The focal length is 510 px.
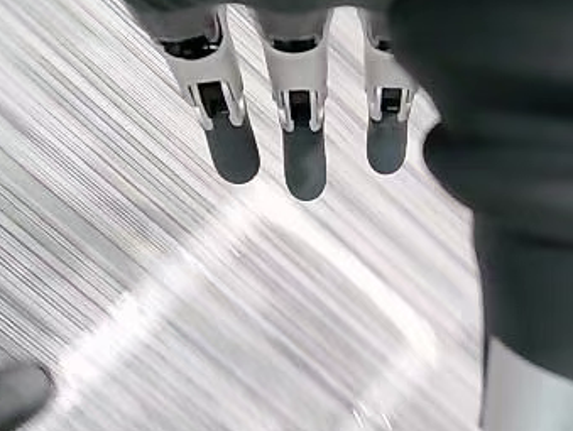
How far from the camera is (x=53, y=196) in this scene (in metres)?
0.57

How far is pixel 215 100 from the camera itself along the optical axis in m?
0.14

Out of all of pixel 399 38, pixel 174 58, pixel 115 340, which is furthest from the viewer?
pixel 115 340

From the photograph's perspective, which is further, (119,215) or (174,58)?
(119,215)

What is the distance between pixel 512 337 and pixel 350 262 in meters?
0.53

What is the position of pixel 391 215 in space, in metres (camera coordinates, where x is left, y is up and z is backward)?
(-0.129, 0.000, -0.615)

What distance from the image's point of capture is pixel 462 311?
59.6 centimetres

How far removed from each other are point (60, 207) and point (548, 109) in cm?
57.7

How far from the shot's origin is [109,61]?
61.6 cm

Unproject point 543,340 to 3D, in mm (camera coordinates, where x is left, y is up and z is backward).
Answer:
(-32, -15, -59)

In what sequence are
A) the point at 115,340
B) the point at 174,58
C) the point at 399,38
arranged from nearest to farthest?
the point at 399,38, the point at 174,58, the point at 115,340

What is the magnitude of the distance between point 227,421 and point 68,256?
238mm

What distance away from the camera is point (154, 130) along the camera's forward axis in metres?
0.60

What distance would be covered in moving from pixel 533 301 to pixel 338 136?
586 mm

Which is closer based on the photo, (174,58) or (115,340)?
(174,58)

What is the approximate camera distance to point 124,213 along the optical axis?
1.869ft

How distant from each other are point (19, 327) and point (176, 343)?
0.494ft

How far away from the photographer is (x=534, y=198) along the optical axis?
2.02 inches

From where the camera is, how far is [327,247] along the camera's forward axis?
58.8cm

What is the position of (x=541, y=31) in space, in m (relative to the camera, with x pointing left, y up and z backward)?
(-0.024, 0.017, -0.047)

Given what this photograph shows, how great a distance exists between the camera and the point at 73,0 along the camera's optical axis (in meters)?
0.63

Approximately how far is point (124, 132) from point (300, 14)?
1.732 feet
